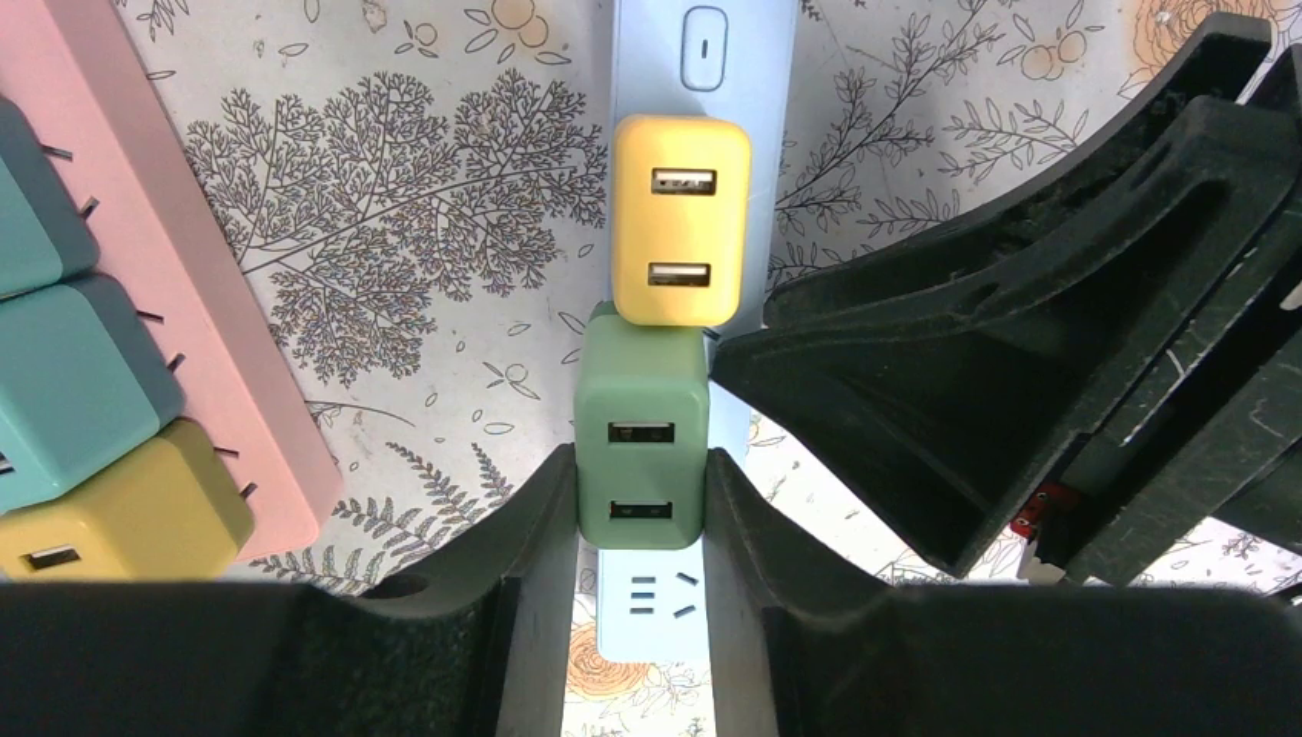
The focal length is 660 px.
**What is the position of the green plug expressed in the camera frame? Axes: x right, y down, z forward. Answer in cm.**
(-0.2, 0.5, 12.1)

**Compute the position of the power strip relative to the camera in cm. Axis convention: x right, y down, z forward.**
(2.8, -7.4, 16.0)

